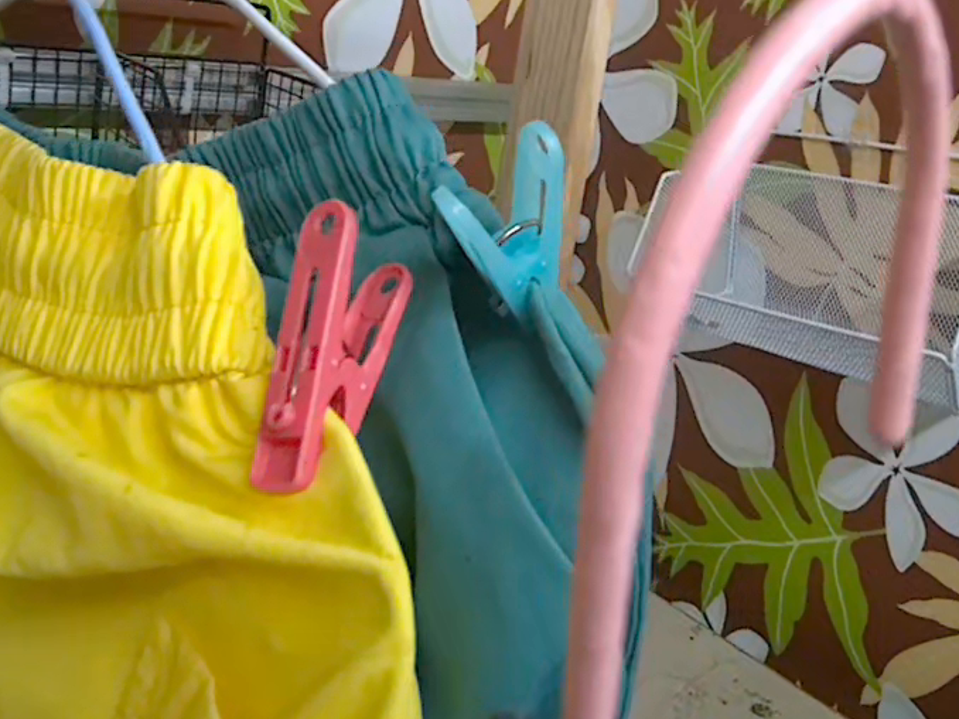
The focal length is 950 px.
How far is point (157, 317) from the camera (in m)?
0.21
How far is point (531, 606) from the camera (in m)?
0.20
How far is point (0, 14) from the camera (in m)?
0.57
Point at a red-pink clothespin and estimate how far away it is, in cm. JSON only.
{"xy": [334, 337], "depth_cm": 19.2}
